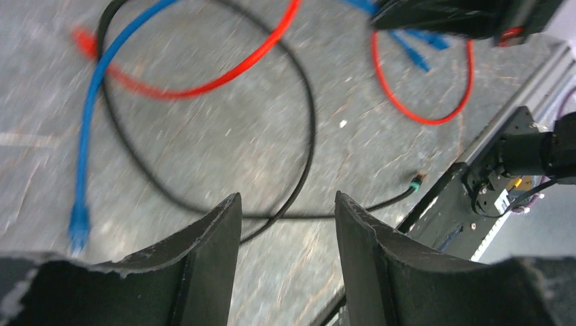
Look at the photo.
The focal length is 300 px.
how far left-right is the blue plug at (79,227) relative to the hand
Reply in plain English. The left/right gap between the gripper fingers and the blue plug at (79,227) measures 172 millimetres to the left.
